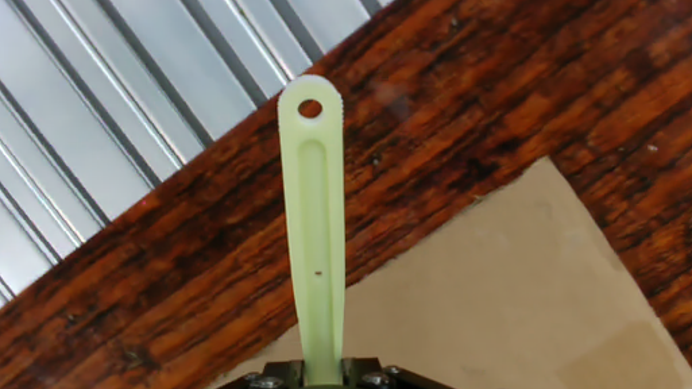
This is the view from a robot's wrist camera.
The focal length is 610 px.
1. How far is pixel (x=274, y=127) from pixel (x=219, y=172)? In centimetres, please. Tell me briefly.
Going straight from pixel (x=274, y=127) to pixel (x=219, y=172) covers 4.2cm.
2. Depth of pixel (x=569, y=237) from the viewer? In centimetres, please. Tell me briefly.
From the lens, pixel (x=569, y=237) is about 34.8cm away.
3. If I drew a straight line from pixel (x=219, y=338) to pixel (x=569, y=237), how long would it be? In centimetres, please. Tell me briefly.
As the crow flies, pixel (x=219, y=338) to pixel (x=569, y=237) is 21.5cm.
4. Could you estimate how far pixel (x=219, y=338) is from the camera? In centimetres, please. Tell me briefly.
In this image, the depth of pixel (x=219, y=338) is roughly 37.1cm.
5. Pixel (x=629, y=342) is less than 90cm from camera, true? (Y/N)
Y
6. Where along the depth axis is pixel (x=219, y=172), counting from the camera? In centimetres, please. Tell me briefly.
In camera coordinates, pixel (x=219, y=172) has a depth of 35.1cm.
7. Give the 3D distance separating pixel (x=633, y=6) and pixel (x=629, y=342). In centimetres, please. Tell me briefly.
The real-world distance between pixel (x=633, y=6) and pixel (x=629, y=342) is approximately 18.8cm.
8. How far is pixel (x=274, y=127) from me, looking through this camera? In centimetres, please. Tell me briefly.
Seen from the camera, pixel (x=274, y=127) lies at a depth of 34.6cm.
